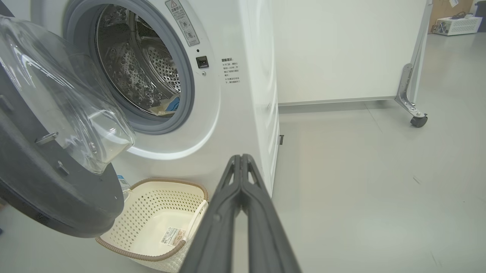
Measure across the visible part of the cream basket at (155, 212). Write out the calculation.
True span ≈ 24.1 cm
Endpoints: (134, 260), (171, 179)
Span in pixels = √((171 - 134)² + (260 - 179)²) = 89 px
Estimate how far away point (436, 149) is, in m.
0.69
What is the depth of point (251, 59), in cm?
34.3
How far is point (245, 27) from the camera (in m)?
0.31
